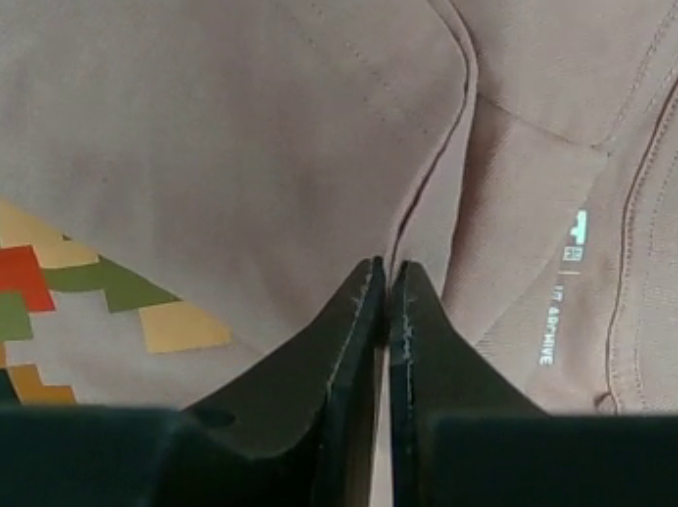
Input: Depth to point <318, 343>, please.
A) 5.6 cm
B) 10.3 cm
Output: B
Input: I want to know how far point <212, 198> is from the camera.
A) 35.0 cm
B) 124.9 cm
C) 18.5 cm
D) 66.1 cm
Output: C
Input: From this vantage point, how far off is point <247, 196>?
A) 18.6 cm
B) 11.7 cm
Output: A
